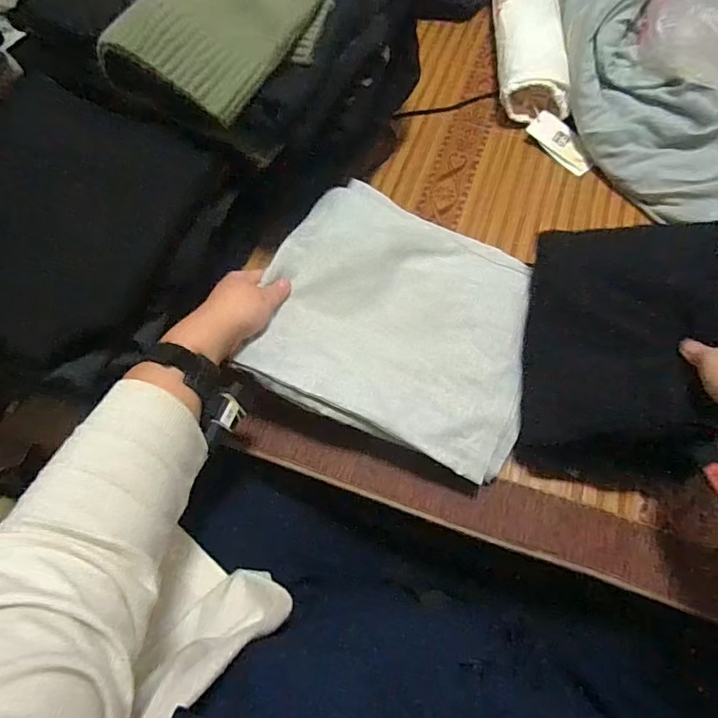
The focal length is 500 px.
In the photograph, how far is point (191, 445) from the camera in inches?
16.17

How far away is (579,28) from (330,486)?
74.8 centimetres

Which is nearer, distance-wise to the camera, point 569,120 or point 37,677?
point 37,677

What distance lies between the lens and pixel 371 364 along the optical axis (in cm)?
54.0

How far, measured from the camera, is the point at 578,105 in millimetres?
705

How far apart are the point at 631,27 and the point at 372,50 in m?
0.430

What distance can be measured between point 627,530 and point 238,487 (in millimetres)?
396

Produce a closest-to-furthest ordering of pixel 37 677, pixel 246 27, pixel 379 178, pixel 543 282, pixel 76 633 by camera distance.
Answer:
pixel 37 677, pixel 76 633, pixel 246 27, pixel 543 282, pixel 379 178

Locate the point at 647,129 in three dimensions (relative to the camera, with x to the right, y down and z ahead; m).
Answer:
(0.390, -0.311, 0.667)

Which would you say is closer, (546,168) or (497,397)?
(497,397)

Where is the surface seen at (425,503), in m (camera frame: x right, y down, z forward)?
(0.069, 0.150, 0.522)

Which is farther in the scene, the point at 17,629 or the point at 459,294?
the point at 459,294

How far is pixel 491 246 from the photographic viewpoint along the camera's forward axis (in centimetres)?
64.4

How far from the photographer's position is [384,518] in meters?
0.516

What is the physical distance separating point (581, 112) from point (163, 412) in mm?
691

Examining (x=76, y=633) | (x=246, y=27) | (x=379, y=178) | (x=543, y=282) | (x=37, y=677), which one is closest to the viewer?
(x=37, y=677)

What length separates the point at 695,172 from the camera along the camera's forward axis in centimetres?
64.8

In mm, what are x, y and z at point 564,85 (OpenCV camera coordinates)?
(299, -399, 716)

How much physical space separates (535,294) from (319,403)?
281mm

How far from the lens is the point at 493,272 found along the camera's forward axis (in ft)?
1.963

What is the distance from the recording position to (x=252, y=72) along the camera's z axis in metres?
0.491

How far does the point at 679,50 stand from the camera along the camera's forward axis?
0.642m

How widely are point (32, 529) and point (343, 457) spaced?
297mm
